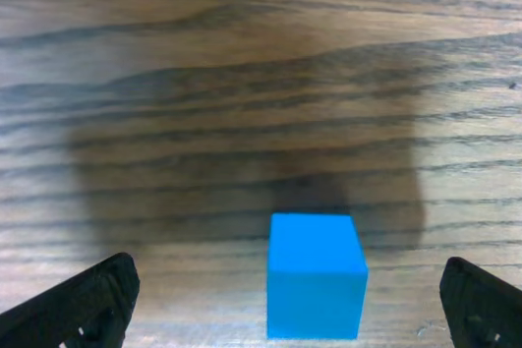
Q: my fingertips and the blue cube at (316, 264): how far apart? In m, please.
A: 0.021 metres
